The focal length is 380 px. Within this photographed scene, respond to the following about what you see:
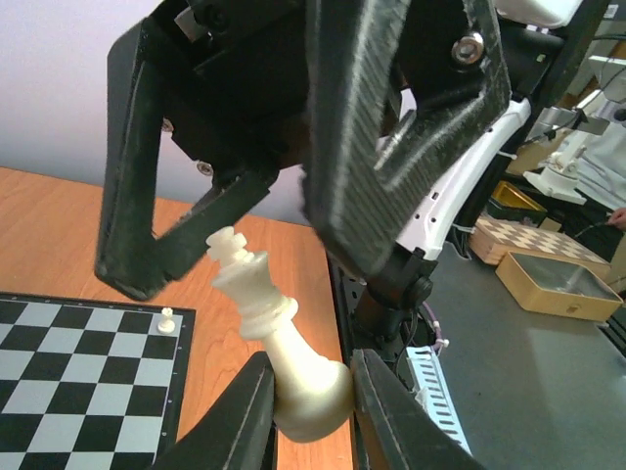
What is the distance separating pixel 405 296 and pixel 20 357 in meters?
0.395

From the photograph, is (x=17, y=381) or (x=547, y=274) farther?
(x=547, y=274)

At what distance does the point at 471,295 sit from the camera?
2.208ft

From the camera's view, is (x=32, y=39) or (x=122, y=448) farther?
(x=32, y=39)

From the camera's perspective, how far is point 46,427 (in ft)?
1.024

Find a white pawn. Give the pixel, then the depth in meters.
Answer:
[167, 319], 0.416 meters

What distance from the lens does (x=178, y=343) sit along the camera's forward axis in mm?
415

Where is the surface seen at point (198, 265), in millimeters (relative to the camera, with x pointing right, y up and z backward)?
(-162, -43, -554)

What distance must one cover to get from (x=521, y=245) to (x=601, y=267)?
0.195m

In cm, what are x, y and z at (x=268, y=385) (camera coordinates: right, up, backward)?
(-0.9, -3.2, -8.1)

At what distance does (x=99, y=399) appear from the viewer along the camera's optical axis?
34.2cm

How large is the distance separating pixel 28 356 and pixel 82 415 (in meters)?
0.086

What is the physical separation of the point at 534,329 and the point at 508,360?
12.4cm

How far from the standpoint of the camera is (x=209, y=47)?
0.119m

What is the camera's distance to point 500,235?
0.783 metres

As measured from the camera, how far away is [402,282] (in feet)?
1.419

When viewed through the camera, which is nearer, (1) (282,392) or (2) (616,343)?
(1) (282,392)

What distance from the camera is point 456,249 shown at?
80.2 centimetres
